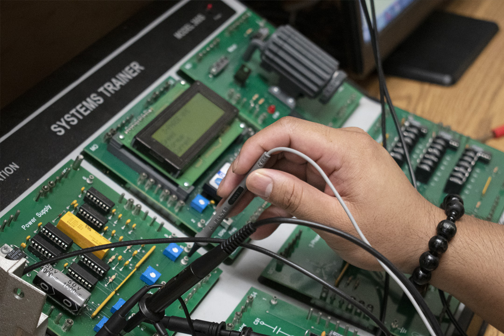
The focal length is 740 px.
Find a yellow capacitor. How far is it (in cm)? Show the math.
Pixel: (82, 234)
Opposite edges: (60, 218), (107, 252)
Size in pixels = sqrt((107 - 60)^2 + (252 - 218)^2) = 58 px
Actual size: about 3.5 cm
Distance from the camera = focal length * actual size / size in pixels = 740 * 3.5 / 58 = 44.7 cm
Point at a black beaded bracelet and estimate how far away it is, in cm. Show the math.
Pixel: (439, 241)
Opposite edges: (417, 287), (459, 196)
Size in pixels = sqrt((459 - 417)^2 + (287 - 196)^2) = 100 px
Actual size: about 6.1 cm
Distance from the camera = focal length * actual size / size in pixels = 740 * 6.1 / 100 = 45.1 cm
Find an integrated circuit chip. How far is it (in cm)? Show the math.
Pixel: (56, 236)
Opposite edges: (42, 227), (69, 246)
Size in pixels = sqrt((69 - 42)^2 + (246 - 227)^2) = 33 px
Actual size: about 2.0 cm
Distance from the camera = focal length * actual size / size in pixels = 740 * 2.0 / 33 = 44.8 cm
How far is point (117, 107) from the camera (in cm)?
52.7
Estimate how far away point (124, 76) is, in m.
0.542
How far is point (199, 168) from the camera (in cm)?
50.9
